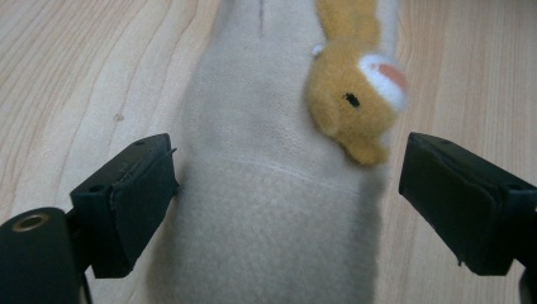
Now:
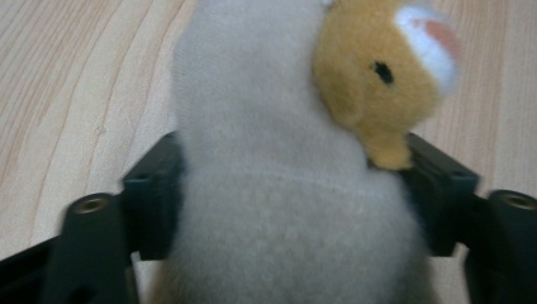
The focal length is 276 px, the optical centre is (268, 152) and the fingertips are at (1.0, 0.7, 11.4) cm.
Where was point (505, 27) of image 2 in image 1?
[440, 66]
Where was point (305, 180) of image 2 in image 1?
[286, 172]
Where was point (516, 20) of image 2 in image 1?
[447, 62]
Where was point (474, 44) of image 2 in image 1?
[418, 76]
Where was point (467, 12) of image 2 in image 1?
[414, 53]
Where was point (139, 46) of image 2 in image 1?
[156, 48]
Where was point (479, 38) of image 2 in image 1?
[422, 72]
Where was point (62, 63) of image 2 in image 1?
[85, 57]
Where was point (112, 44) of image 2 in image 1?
[131, 45]
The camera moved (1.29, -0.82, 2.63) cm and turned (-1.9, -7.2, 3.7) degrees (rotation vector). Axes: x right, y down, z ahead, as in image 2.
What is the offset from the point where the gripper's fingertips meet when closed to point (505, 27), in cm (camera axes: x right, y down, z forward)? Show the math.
Match in image 1: (440, 66)
Lens distortion: small
Corrected for the turn = (440, 66) rotated by (1.9, 7.2, -3.7) degrees = (488, 34)
Shift in x = 488 - 505 = -17 px
Pixels from centre = 488 - 268 = 220 px
Depth = (focal length * move right - pixels from centre * move ahead) / shift = (276 * 1.29 - 220 * 2.63) / (-17) = (356.04 - 578.6) / (-17) = -222.56 / (-17) = 13.1 cm
Right of the camera ~ 11.4 cm
Down from the camera ~ -6.0 cm
From the fingertips = (right, down, depth) - fingertips = (11.4, -6.0, 13.1) - (1.0, 0.7, 11.4) = (10.4, -6.7, 1.7) cm
Between the fingers? no
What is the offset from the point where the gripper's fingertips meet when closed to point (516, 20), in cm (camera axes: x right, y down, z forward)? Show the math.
Match in image 1: (447, 62)
Lens distortion: small
Corrected for the turn = (447, 62) rotated by (1.9, 7.2, -3.7) degrees = (496, 29)
Shift in x = 496 - 516 = -20 px
Pixels from centre = 496 - 268 = 228 px
Depth = (focal length * move right - pixels from centre * move ahead) / shift = (276 * 1.29 - 228 * 2.63) / (-20) = (356.04 - 599.64) / (-20) = -243.6 / (-20) = 12.2 cm
Right of the camera = (x - centre x) * depth / focal length = (516 - 268) * 12.2 / 276 = 11.0 cm
Down from the camera = (y - centre y) * depth / focal length = (20 - 152) * 12.2 / 276 = -5.8 cm
From the fingertips = (right, down, depth) - fingertips = (11.0, -5.8, 12.2) - (1.0, 0.7, 11.4) = (10.0, -6.5, 0.8) cm
Between the fingers? no
